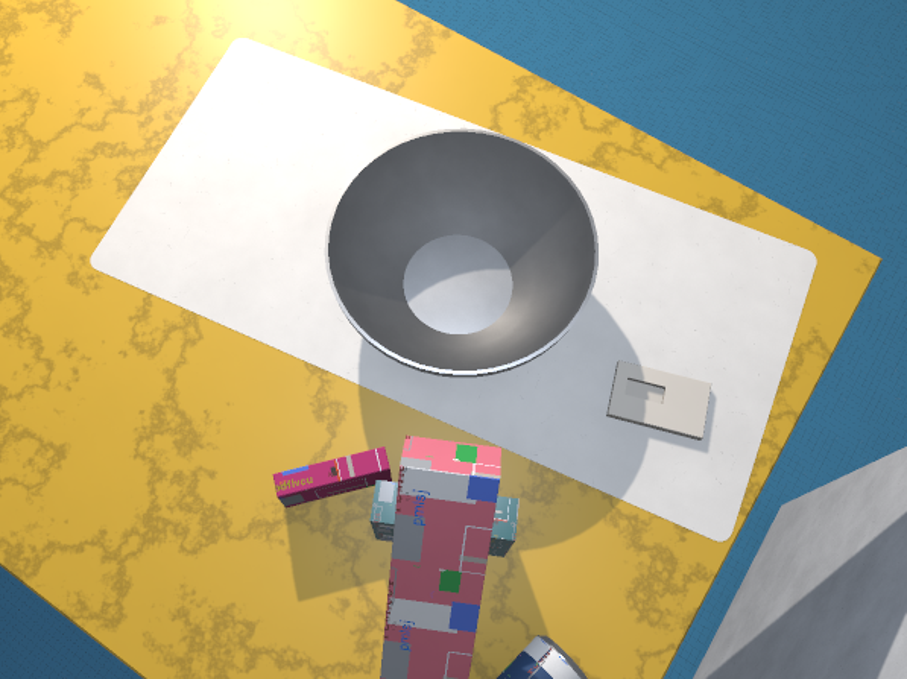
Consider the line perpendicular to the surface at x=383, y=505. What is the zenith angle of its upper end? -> Around 0 deg.
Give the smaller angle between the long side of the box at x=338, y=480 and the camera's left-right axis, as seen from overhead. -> Around 15 deg.
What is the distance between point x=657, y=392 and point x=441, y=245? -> Around 237 mm.
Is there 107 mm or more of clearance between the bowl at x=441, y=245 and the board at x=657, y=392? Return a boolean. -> False
